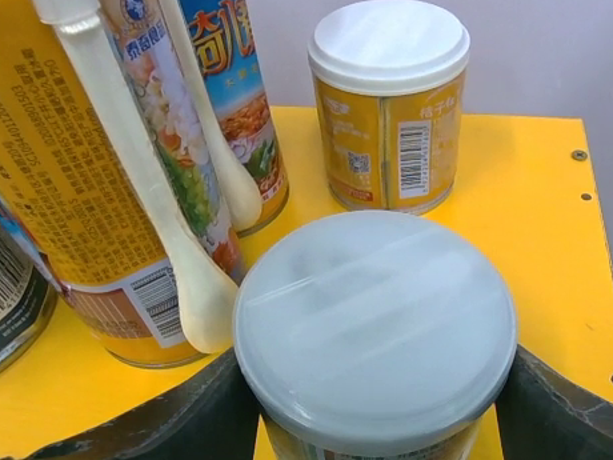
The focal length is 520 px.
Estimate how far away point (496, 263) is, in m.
0.228
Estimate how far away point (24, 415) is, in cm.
18.8
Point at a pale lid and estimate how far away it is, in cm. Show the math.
Pixel: (375, 320)
Endpoints: (255, 391), (496, 271)
Apparent size = √((496 − 255)² + (391 − 271)²) = 269 px
Actual size ≈ 6.3 cm
Depth = focal length × actual size ÷ apparent size = 520 × 6.3 ÷ 269 = 12.2 cm
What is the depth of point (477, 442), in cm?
17.7
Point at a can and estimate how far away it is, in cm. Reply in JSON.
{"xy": [387, 58], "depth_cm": 19.5}
